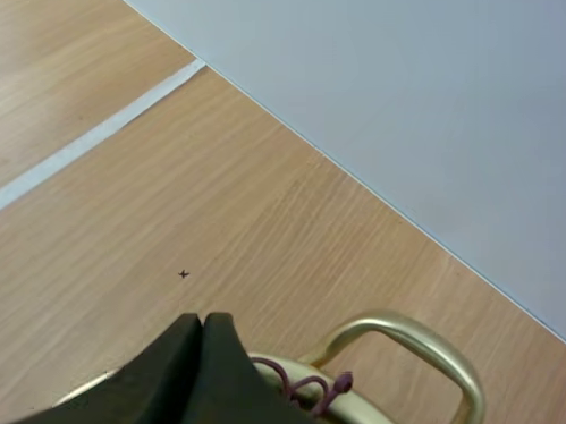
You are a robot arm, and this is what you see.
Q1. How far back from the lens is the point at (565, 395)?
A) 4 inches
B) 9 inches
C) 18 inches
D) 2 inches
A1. B)

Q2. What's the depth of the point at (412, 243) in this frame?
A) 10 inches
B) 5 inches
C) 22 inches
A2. A)

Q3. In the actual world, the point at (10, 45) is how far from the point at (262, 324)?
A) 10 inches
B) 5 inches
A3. A)

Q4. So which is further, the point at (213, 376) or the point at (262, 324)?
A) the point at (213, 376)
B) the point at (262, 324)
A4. B)

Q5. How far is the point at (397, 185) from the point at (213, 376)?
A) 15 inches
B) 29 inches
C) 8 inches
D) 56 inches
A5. C)

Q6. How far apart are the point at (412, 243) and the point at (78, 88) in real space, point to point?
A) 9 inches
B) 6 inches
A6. A)

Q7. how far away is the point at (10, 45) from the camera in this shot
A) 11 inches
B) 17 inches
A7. A)

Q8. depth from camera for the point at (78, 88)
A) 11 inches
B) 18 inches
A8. A)

